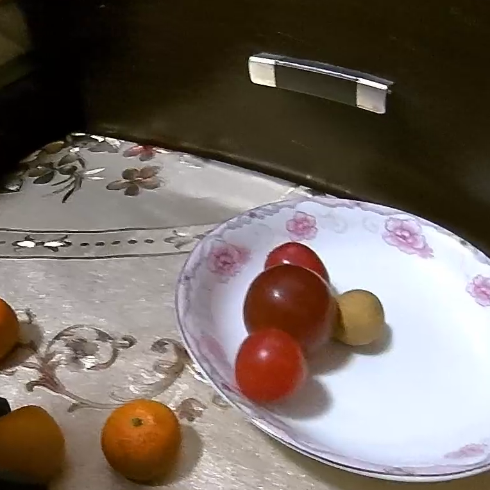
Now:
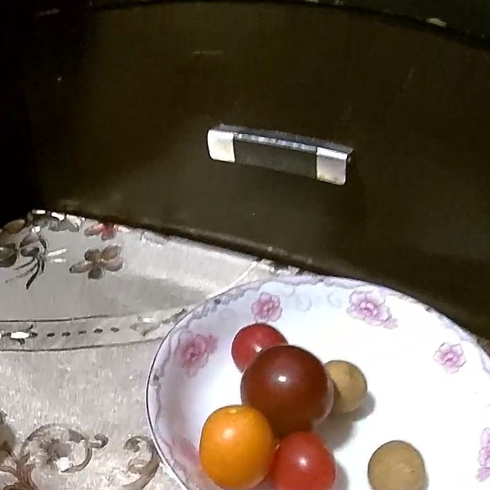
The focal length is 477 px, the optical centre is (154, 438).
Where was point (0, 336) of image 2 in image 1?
[34, 245]
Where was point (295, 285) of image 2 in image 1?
[332, 207]
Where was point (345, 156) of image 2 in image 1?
[385, 87]
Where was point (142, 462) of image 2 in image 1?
[168, 363]
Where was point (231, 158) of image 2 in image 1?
[271, 83]
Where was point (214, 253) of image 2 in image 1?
[252, 177]
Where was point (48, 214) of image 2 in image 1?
[87, 136]
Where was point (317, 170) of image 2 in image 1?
[357, 99]
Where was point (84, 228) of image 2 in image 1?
[124, 149]
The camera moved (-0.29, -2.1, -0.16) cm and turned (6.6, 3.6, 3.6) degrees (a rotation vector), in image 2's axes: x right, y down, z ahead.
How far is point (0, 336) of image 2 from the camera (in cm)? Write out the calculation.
Match in image 1: (34, 245)
Lens distortion: too large to triangulate
Depth ≈ 29.9 cm
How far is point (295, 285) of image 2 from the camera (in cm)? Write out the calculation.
Match in image 1: (332, 207)
Lens distortion: too large to triangulate
Depth ≈ 25.8 cm
